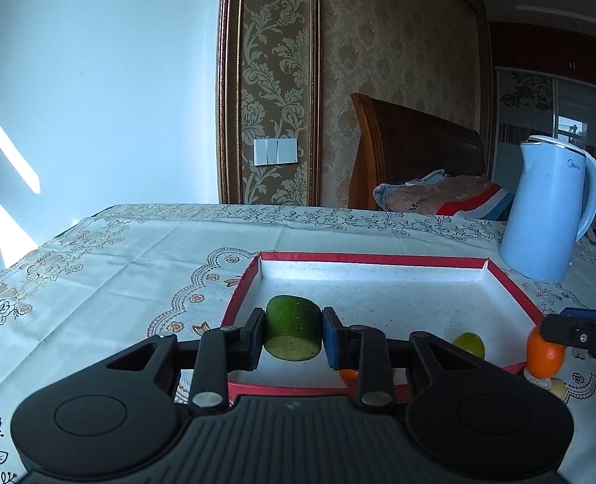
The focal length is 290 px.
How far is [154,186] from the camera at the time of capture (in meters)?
0.803

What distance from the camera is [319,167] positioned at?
112.2 centimetres

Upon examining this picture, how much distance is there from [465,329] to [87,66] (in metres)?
1.035

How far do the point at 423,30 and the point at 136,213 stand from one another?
192.4cm

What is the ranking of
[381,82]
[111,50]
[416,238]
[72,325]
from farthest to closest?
[381,82]
[111,50]
[416,238]
[72,325]

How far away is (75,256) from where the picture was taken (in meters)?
0.388

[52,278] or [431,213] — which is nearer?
[52,278]

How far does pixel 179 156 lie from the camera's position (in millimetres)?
808

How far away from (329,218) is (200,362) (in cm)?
52.7

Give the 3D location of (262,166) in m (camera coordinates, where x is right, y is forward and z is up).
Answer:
(-0.119, 0.956, 0.256)

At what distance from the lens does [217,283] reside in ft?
1.134

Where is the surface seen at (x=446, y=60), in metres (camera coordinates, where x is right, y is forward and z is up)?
(1.105, 1.612, 1.345)

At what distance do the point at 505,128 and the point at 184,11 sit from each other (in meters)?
3.570

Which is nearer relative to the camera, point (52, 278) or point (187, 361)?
point (187, 361)

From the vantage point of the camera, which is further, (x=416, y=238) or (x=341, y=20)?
(x=341, y=20)

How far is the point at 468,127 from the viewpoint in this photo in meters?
2.103

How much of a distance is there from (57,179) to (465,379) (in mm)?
949

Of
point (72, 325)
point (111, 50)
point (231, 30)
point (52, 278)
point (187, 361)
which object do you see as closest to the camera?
point (187, 361)

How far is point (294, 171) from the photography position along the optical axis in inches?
41.05

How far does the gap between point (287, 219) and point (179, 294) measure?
305 mm

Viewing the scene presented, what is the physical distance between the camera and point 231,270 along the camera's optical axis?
378 mm

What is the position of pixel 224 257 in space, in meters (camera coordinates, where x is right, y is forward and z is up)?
(-0.107, 0.412, -0.022)

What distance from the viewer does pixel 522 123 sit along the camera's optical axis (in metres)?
2.438
